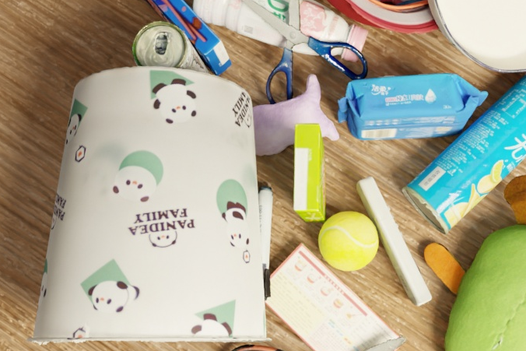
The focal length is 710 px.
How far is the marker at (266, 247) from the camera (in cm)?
79.1
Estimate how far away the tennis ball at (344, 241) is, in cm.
78.1
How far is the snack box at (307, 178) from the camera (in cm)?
74.4
